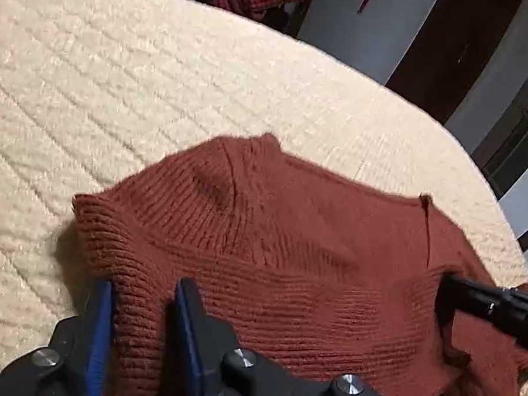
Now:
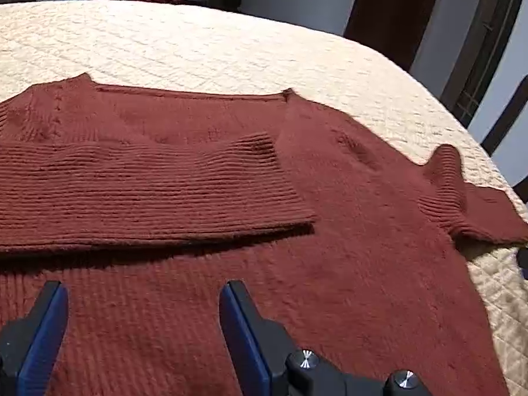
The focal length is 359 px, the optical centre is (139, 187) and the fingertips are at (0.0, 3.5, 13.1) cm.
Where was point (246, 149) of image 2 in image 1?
[431, 292]
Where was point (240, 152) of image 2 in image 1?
[428, 295]
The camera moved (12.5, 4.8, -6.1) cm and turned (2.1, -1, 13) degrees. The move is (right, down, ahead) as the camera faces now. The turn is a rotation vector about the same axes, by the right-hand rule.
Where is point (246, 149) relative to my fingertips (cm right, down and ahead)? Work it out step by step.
Match in image 1: (431, 292)
Lens distortion: too large to triangulate
Depth ≈ 22.8 cm
Right of the camera ≈ 7.0 cm
Down from the camera ≈ -2.5 cm
From the fingertips = (right, down, depth) − fingertips = (7.0, -2.5, 22.8) − (0.0, 3.5, 13.1) = (7.0, -6.0, 9.7) cm
Between the fingers? no
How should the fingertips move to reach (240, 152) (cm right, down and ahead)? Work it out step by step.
Match in image 1: (428, 295)
Lens distortion: too large to triangulate
Depth ≈ 22.7 cm
Right of the camera ≈ 6.6 cm
Down from the camera ≈ -2.3 cm
From the fingertips = (right, down, depth) − fingertips = (6.6, -2.3, 22.7) − (0.0, 3.5, 13.1) = (6.6, -5.8, 9.6) cm
Between the fingers? no
